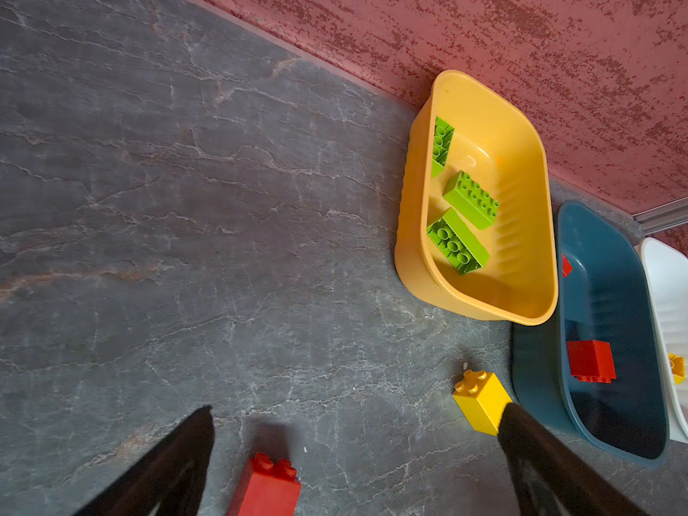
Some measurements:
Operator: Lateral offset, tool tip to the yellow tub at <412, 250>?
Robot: Best guess: 5.0cm right.
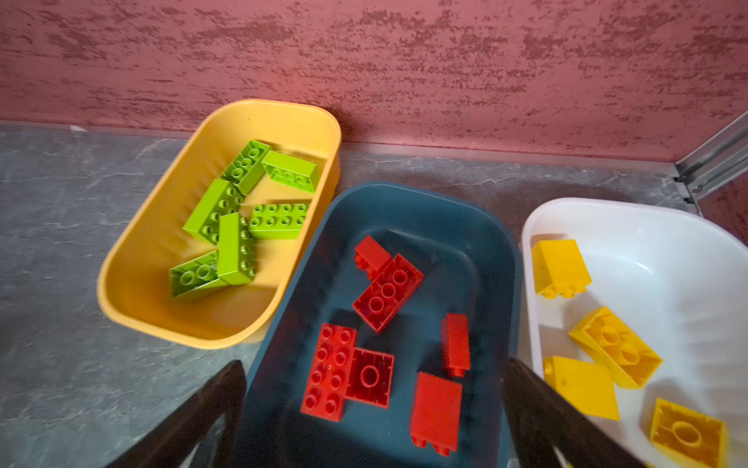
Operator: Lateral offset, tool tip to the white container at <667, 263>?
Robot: Best guess: 27.0cm right.
